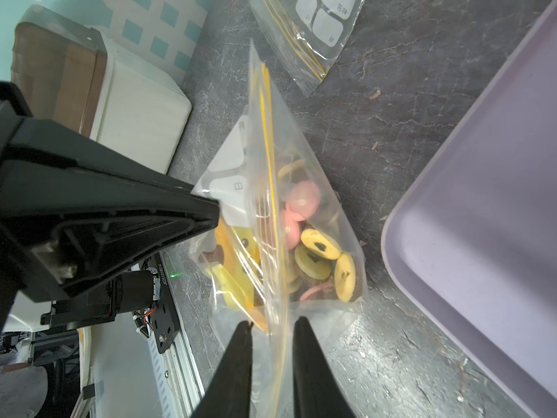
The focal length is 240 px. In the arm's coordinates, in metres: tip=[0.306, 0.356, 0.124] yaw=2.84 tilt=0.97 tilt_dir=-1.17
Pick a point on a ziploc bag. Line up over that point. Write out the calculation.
Ziploc bag: at (306, 28)
Spot straight below the gripper: (374, 304)
Offset right in the picture ≈ -0.030 m
Offset up in the picture ≈ 0.227 m
Picture right, in the arm's axes = (cos(yaw), sin(yaw)) = (cos(2.84), sin(2.84)) = (-0.955, 0.297)
Picture up, in the arm's axes = (-sin(yaw), cos(yaw)) = (-0.297, -0.955)
Move = offset right × picture right + offset up × picture up = -0.030 × (-0.955, 0.297) + 0.227 × (-0.297, -0.955) = (-0.039, -0.226) m
Target = tip + move = (0.306, 0.356) + (-0.039, -0.226) = (0.267, 0.130) m
Length of the move = √((-0.039)² + (-0.226)²) = 0.229 m
Lined up to begin with (within 0.02 m)? 0.229 ≥ 0.02, so no
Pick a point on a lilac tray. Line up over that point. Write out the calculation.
Lilac tray: at (496, 243)
Spot straight below the gripper: (374, 304)
Offset right in the picture ≈ 0.073 m
Offset up in the picture ≈ 0.038 m
Picture right, in the arm's axes = (cos(yaw), sin(yaw)) = (cos(2.84), sin(2.84)) = (-0.955, 0.297)
Picture up, in the arm's axes = (-sin(yaw), cos(yaw)) = (-0.297, -0.955)
Move = offset right × picture right + offset up × picture up = 0.073 × (-0.955, 0.297) + 0.038 × (-0.297, -0.955) = (-0.081, -0.015) m
Target = tip + move = (0.306, 0.356) + (-0.081, -0.015) = (0.225, 0.341) m
Length of the move = √((-0.081)² + (-0.015)²) = 0.082 m
Lined up to begin with (within 0.02 m)? 0.082 ≥ 0.02, so no
